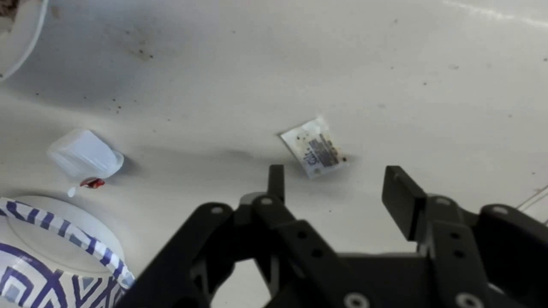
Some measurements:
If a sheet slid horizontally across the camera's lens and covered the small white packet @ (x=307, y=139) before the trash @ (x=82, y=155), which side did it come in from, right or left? right
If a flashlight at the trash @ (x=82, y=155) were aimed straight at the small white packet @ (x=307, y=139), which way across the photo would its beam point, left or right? right
